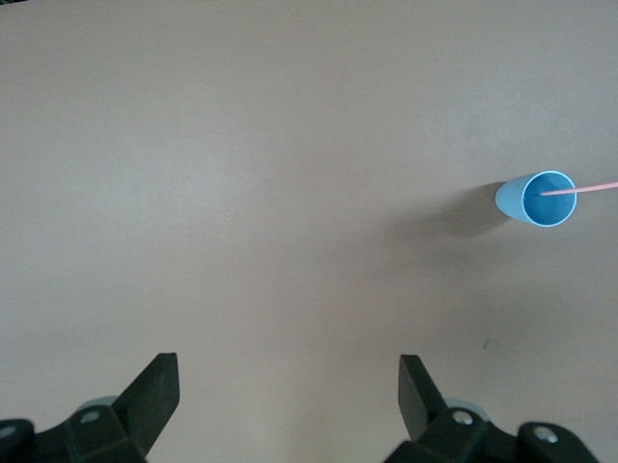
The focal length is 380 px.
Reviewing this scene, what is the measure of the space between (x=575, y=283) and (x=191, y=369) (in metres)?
0.681

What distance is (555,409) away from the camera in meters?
0.660

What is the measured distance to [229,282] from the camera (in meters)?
0.638

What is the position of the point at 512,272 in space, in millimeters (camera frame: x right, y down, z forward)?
(341, 63, 634)

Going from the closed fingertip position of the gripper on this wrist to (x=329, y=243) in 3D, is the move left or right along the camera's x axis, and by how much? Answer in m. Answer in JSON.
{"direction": "right", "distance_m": 0.040}

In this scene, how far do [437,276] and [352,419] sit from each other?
29.6 centimetres

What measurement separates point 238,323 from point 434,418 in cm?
56.7

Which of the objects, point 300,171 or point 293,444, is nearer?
point 300,171

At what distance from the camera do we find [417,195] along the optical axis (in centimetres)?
62.1

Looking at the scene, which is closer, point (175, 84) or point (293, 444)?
point (175, 84)

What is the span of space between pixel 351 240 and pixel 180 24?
0.445 meters

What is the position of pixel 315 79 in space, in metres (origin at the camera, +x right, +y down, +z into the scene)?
(0.005, -0.252, 0.602)

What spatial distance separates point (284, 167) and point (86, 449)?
1.816ft

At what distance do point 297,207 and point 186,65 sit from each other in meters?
0.292

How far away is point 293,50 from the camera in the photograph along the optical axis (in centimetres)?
59.7

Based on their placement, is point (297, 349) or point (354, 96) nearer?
point (354, 96)

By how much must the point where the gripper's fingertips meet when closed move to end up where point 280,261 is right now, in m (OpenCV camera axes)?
(-0.043, -0.018, 0.470)

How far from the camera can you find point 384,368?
0.654m

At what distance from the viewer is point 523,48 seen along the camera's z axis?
1.948ft

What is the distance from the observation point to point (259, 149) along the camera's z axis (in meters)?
0.614

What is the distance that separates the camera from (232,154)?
0.615 m

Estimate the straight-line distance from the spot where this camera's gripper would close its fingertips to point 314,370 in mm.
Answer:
521

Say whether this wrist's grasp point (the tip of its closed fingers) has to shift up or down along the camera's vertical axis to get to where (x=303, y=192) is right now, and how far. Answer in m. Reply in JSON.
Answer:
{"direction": "up", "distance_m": 0.134}

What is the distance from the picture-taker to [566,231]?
62.6cm

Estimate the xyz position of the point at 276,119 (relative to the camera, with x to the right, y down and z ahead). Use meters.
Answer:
(-0.058, -0.190, 0.609)
